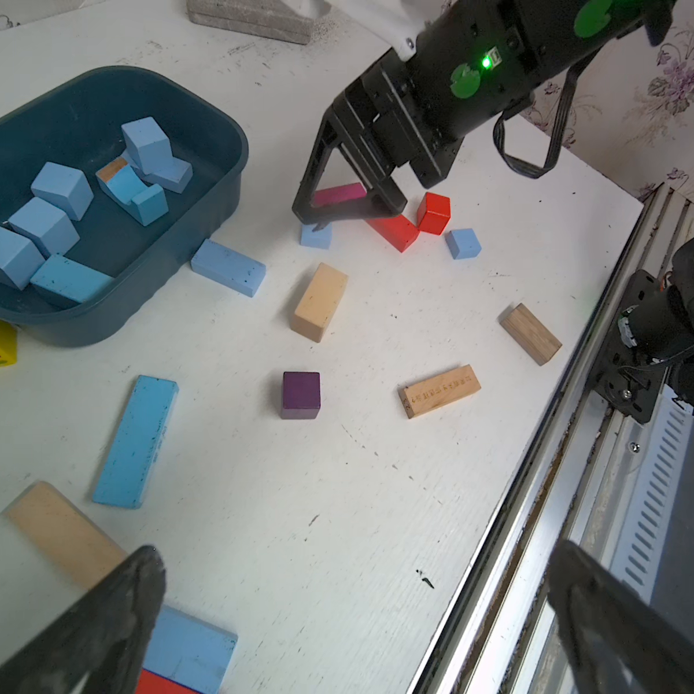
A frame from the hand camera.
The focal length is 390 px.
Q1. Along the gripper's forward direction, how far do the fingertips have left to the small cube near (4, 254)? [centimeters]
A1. 23.0 cm

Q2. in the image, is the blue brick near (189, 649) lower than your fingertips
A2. yes

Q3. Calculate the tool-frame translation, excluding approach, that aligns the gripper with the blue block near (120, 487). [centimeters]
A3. left 16.3 cm / down 11.6 cm

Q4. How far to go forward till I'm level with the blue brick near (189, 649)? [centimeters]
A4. 7.1 cm

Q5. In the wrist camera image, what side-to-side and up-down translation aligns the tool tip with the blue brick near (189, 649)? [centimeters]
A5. left 10.4 cm / down 17.7 cm

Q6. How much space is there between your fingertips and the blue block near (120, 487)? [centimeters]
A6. 24.1 cm

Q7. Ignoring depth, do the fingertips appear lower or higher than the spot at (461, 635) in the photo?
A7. higher

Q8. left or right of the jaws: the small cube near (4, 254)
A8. left

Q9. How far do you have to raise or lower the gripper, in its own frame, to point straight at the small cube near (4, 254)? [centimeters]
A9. up 1.0 cm

